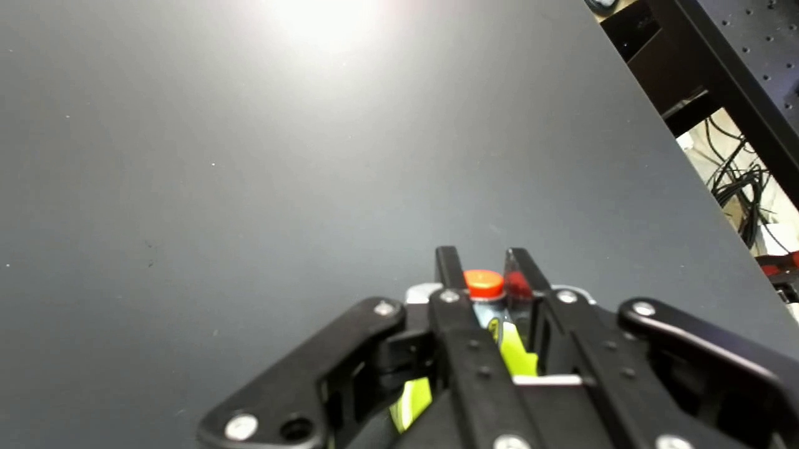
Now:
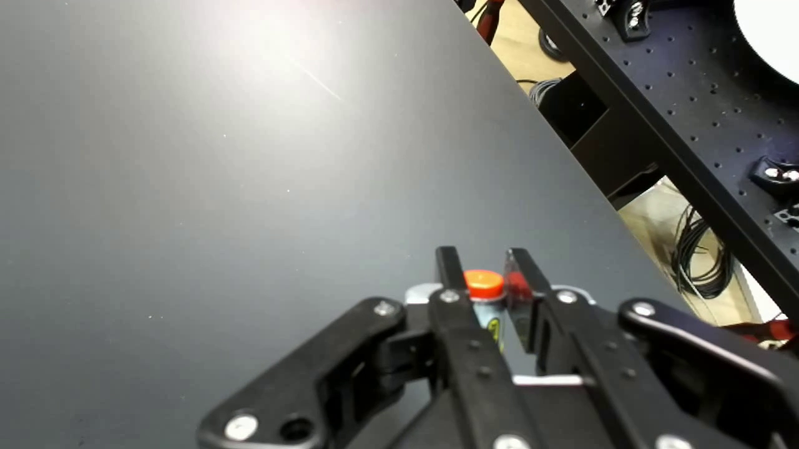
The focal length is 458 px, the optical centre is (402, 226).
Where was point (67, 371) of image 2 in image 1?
[137, 204]
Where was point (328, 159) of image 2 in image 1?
[384, 40]
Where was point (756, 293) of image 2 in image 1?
hidden
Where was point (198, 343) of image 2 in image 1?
[256, 193]
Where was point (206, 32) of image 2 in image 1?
out of view
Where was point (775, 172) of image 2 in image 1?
out of view
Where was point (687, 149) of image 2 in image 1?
[737, 61]
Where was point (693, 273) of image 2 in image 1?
hidden
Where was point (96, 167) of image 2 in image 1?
[165, 27]
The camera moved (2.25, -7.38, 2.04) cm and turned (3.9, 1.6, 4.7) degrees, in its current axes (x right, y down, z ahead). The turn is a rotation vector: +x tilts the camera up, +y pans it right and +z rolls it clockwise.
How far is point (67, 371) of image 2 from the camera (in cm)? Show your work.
Match in image 1: (137, 204)
Lens distortion: small
Without the rotation = (137, 204) rotated by (-3.9, -1.6, -4.7) degrees = (120, 258)
Parallax in y = 258 - 371 = -113 px
Pixels from centre = 258 - 226 = 32 px
Depth = (focal length * move down - pixels from centre * move ahead) / parallax = (458 * (-7.38) - 32 * 2.04) / (-113) = (-3380.04 - 65.28) / (-113) = -3445.32 / (-113) = 30.5 cm
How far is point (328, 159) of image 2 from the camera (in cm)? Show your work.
Match in image 1: (384, 40)
Lens distortion: small
Without the rotation = (384, 40) rotated by (-3.9, -1.6, -4.7) degrees = (358, 78)
Parallax in y = 78 - 159 = -81 px
Pixels from centre = 78 - 226 = -148 px
Depth = (focal length * move down - pixels from centre * move ahead) / parallax = (458 * (-7.38) - (-148) * 2.04) / (-81) = (-3380.04 - (-301.92)) / (-81) = -3078.12 / (-81) = 38.0 cm
